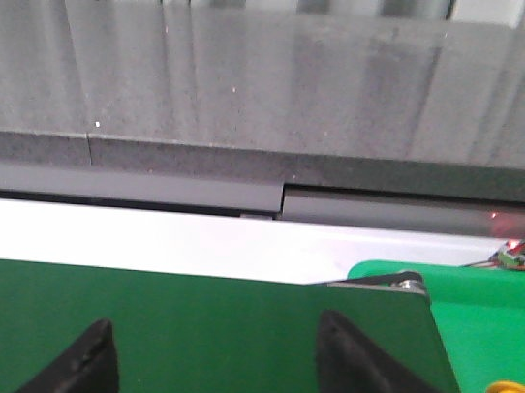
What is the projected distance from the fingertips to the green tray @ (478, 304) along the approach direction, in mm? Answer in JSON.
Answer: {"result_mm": 309}
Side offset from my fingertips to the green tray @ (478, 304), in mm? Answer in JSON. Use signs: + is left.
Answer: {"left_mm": -251}
